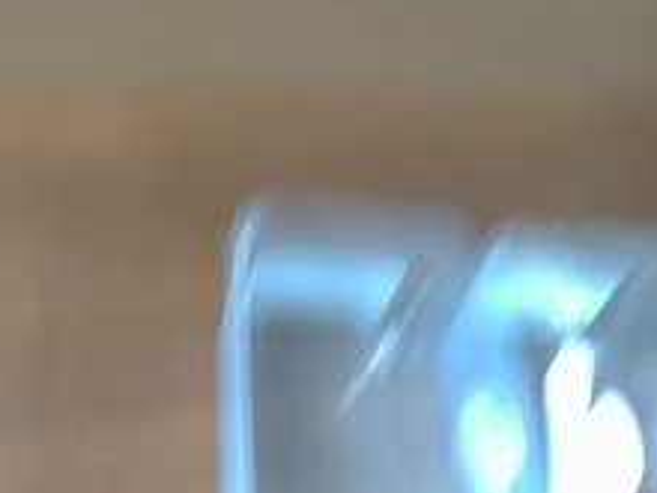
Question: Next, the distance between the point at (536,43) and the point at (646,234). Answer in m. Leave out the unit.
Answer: 0.161

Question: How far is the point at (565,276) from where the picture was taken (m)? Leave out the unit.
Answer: 0.593

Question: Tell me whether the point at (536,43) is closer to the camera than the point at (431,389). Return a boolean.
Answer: false

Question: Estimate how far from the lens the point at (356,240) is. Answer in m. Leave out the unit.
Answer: 0.538

